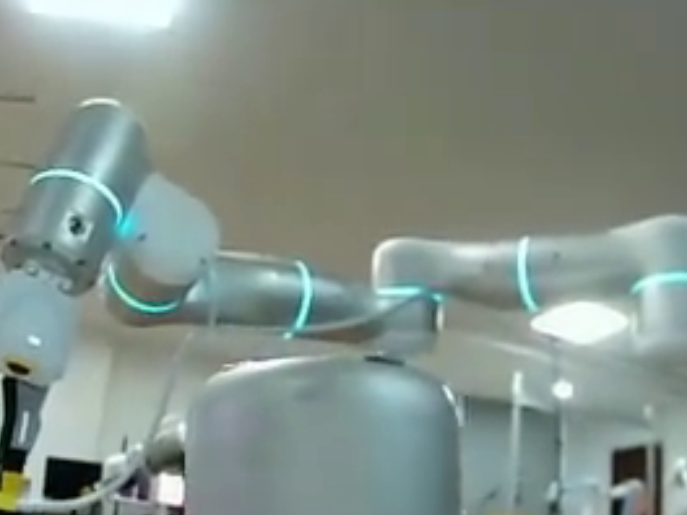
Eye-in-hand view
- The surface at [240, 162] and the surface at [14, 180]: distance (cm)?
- 142.7 centimeters.
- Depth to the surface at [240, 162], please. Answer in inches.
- 113.7 inches.
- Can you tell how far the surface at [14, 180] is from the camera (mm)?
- 2927 millimeters.
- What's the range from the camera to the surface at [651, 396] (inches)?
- 189.2 inches.
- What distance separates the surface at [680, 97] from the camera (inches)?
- 81.0 inches.
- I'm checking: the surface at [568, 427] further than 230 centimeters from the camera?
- Yep.
